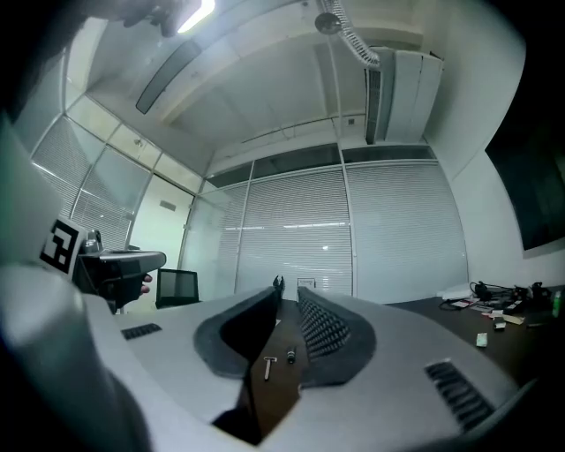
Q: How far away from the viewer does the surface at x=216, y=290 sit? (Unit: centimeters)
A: about 154.8 cm
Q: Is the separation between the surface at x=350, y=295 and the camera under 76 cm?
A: no
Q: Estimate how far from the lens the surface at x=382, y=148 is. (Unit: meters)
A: about 1.359 m
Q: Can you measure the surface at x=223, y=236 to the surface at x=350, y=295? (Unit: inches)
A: about 66.6 in
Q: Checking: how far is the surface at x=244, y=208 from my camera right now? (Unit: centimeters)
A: about 178.1 cm
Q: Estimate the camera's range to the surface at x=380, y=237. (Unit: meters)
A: about 1.098 m
